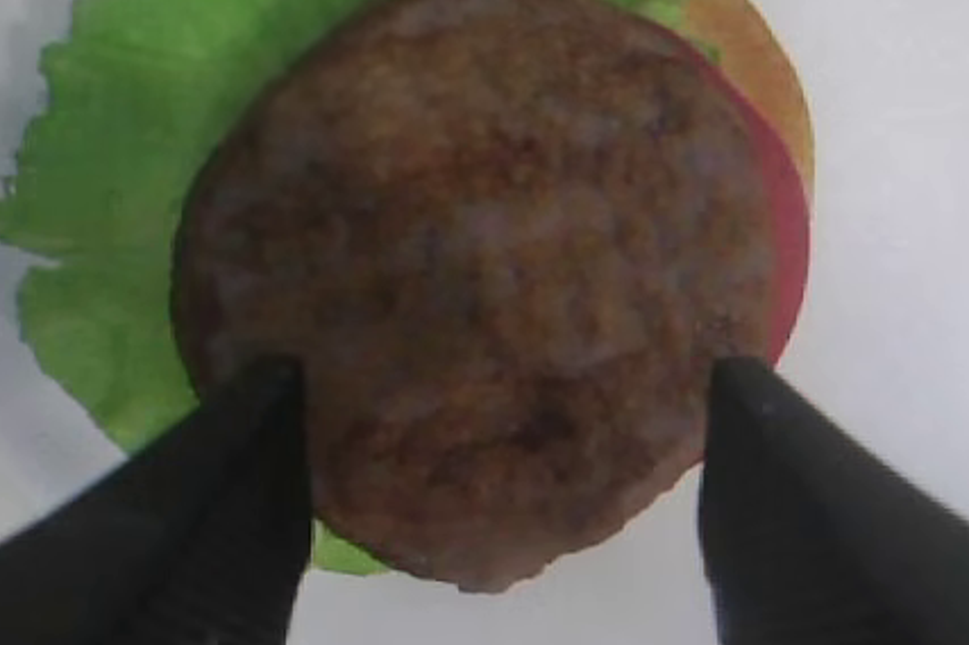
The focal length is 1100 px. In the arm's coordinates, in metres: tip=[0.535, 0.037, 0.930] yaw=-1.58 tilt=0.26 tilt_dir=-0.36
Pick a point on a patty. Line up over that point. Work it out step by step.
Patty: pixel (491, 207)
Where the gripper would land: (483, 348)
Gap right in the picture ≈ 0.002 m
Gap up in the picture ≈ 0.021 m
Picture right, in the arm's axes = (cos(yaw), sin(yaw)) = (cos(-1.58), sin(-1.58)) = (-0.009, -1.000)
Picture up, in the arm's axes = (-sin(yaw), cos(yaw)) = (1.000, -0.009)
Move = gap right × picture right + gap up × picture up = 0.002 × (-0.009, -1.000) + 0.021 × (1.000, -0.009) = (0.021, -0.002) m
Goal = tip + move = (0.535, 0.037) + (0.021, -0.002) = (0.556, 0.035) m
Length of the move = √(0.021² + (-0.002)²) = 0.021 m
Already lined up (within 0.02 m)? 0.021 ≥ 0.02, so no
